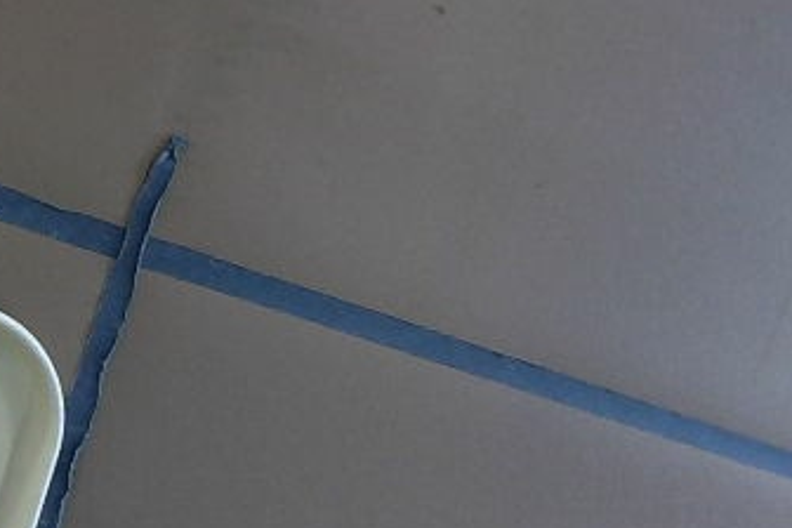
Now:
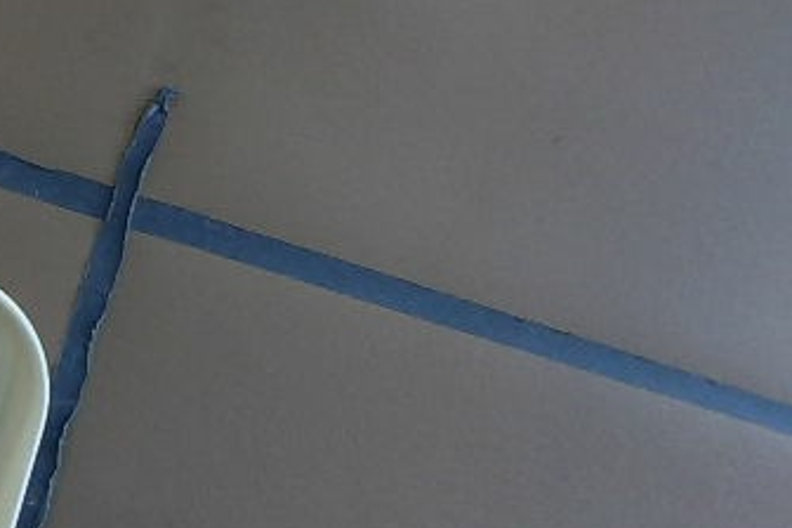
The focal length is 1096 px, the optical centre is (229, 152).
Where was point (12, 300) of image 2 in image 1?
[31, 334]
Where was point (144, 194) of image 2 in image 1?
[154, 235]
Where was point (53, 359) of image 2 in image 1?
[67, 389]
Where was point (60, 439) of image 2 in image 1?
[71, 463]
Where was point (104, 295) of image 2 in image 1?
[115, 329]
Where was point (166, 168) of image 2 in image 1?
[174, 211]
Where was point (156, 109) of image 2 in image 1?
[167, 156]
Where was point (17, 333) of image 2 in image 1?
[35, 365]
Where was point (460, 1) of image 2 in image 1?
[451, 56]
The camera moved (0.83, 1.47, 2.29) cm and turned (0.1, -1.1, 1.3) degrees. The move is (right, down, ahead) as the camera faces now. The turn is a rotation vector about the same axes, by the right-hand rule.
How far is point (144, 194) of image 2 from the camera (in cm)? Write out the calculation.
Match in image 1: (154, 235)
Lens distortion: small
With the camera's turn undone = (154, 235) rotated by (-0.1, 1.1, -1.3) degrees = (177, 238)
Parallax in y = 238 - 194 = 44 px
Pixels from centre = 238 - 152 = 86 px
Depth = (focal length * move down - pixels from centre * move ahead) / parallax = (1096 * 1.47 - 86 * 2.29) / 44 = (1611.12 - 196.94) / 44 = 1414.18 / 44 = 32.1 cm
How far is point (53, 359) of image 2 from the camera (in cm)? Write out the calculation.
Match in image 1: (67, 389)
Lens distortion: small
With the camera's turn undone = (67, 389) rotated by (-0.1, 1.1, -1.3) degrees = (94, 394)
Parallax in x = 94 - 53 = 41 px
Pixels from centre = 94 - 229 = -135 px
Depth = (focal length * move right - pixels from centre * move ahead) / parallax = (1096 * 0.83 - (-135) * 2.29) / 41 = (909.68 - (-309.15)) / 41 = 1218.83 / 41 = 29.7 cm
